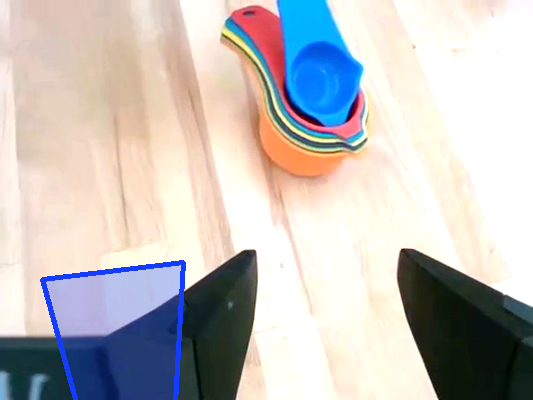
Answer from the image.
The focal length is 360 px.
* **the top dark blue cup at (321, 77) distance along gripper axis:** 17.0 centimetres
